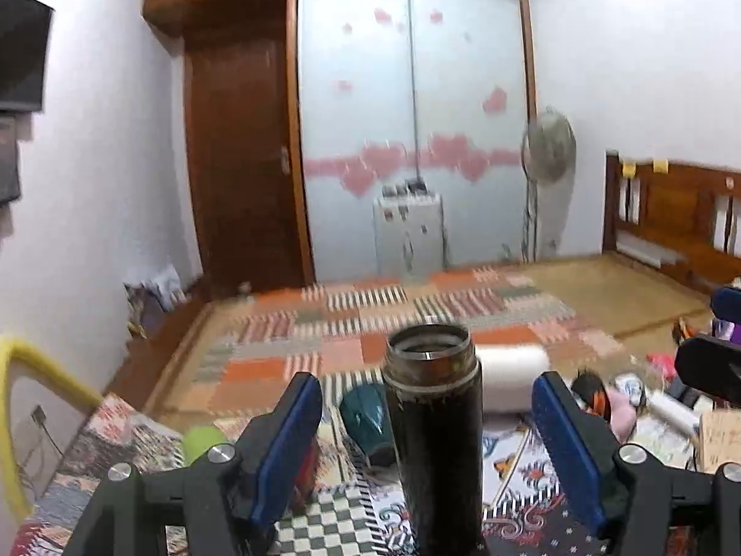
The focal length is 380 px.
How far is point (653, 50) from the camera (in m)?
1.188
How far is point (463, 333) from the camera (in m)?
0.230
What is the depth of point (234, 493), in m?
0.063
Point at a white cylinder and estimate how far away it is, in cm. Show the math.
Position in the image: (511, 368)
Edge pixels: (513, 345), (514, 411)
Apparent size = √((514 − 513)² + (411 − 345)²) = 66 px
Real size ≈ 8.0 cm
Depth = focal length × real size / apparent size = 380 × 8.0 / 66 = 46.1 cm
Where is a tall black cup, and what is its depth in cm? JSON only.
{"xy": [433, 377], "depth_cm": 20.9}
